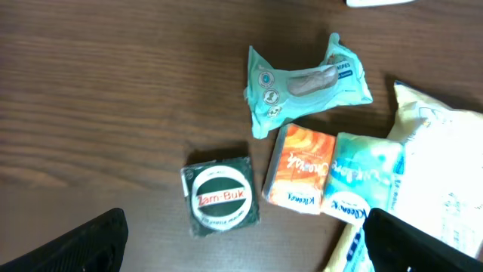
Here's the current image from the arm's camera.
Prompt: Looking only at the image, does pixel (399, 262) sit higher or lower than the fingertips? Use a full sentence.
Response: Pixel (399, 262) is lower in the image.

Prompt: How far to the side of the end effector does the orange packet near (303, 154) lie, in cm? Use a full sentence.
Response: Lining my fingers up with the orange packet near (303, 154) takes a sideways move of 5.3 centimeters to the right.

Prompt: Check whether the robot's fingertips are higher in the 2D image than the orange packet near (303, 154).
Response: No.

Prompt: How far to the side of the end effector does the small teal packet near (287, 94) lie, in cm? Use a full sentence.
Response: Lining my fingers up with the small teal packet near (287, 94) takes a sideways move of 3.9 centimeters to the right.

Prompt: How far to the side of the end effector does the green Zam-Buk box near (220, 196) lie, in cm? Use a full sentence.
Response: Lining my fingers up with the green Zam-Buk box near (220, 196) takes a sideways move of 1.9 centimeters to the left.

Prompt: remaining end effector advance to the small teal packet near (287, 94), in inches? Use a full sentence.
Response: The forward distance from the fingertips along the gripper's pointing direction to the small teal packet near (287, 94) is 5.2 inches.

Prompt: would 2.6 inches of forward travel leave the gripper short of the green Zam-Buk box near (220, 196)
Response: yes

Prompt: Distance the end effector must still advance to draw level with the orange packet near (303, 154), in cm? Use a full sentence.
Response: Ignoring sideways offset, the orange packet near (303, 154) is ahead of the fingertips along the approach axis by 11.8 centimeters.

